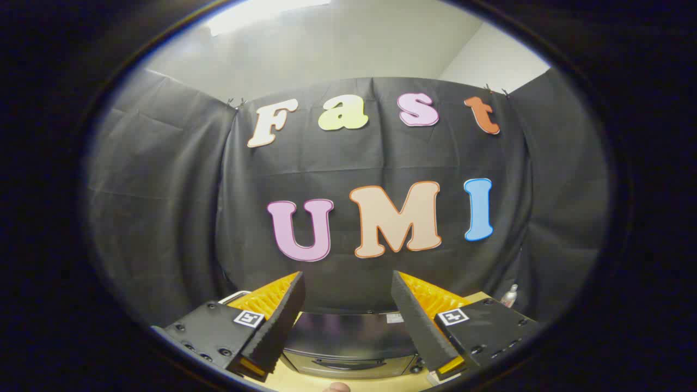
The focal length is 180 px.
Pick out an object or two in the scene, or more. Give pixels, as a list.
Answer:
- curved handle [344,362]
- small clear bottle [509,295]
- wooden table [305,380]

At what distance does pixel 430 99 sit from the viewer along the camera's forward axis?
707 millimetres

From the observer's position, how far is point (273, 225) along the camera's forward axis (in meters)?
0.71

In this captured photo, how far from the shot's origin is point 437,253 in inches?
26.34

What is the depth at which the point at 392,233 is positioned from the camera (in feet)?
2.22

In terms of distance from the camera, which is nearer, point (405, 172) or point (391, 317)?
point (391, 317)

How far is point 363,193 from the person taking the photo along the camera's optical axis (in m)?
0.69

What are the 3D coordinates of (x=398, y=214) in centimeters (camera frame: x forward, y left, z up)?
(67.8, -17.9, -4.9)

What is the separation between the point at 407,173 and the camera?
68.9 centimetres

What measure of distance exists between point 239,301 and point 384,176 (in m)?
0.67

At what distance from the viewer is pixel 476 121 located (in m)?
0.68

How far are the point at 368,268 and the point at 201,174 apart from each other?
0.94m

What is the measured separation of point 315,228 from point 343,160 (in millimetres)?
334

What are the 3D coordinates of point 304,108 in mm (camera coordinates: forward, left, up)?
(741, 237, 535)

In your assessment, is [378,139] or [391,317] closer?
[391,317]

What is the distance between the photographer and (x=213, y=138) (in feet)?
2.25

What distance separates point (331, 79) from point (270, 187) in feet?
2.50
